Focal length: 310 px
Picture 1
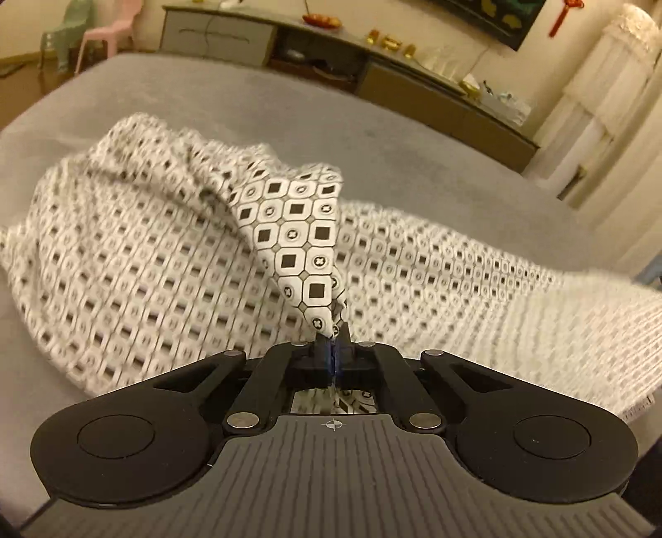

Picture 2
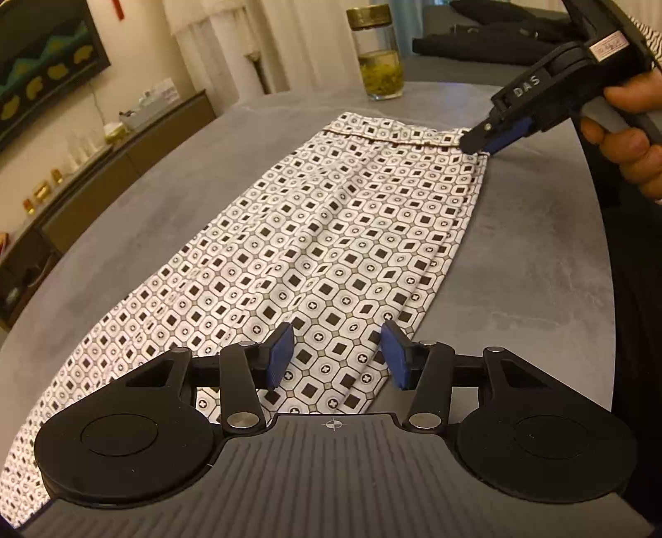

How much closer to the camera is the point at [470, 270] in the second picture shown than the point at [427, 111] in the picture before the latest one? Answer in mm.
1300 millimetres.
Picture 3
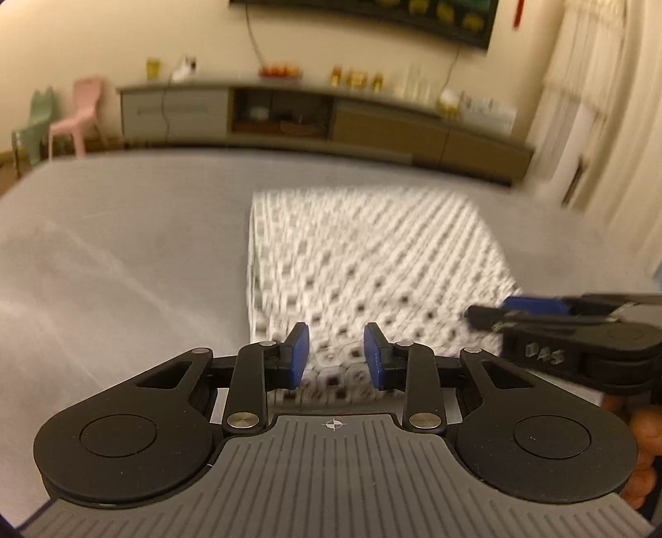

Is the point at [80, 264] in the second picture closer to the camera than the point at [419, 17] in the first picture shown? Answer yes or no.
Yes.
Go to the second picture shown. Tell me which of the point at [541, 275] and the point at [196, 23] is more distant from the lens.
The point at [196, 23].
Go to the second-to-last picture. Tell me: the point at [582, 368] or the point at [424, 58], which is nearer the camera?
The point at [582, 368].
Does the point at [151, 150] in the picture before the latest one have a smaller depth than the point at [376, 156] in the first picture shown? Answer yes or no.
No.
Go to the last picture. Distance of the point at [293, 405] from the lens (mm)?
Roughly 144 millimetres.
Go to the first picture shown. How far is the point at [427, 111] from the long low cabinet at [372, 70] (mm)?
Roughly 376 millimetres.
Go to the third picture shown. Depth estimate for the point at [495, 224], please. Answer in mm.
Roughly 371 millimetres.
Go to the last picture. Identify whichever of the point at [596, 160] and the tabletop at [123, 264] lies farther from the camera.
The point at [596, 160].
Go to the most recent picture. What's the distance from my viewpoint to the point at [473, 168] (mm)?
Roughly 1544 millimetres.
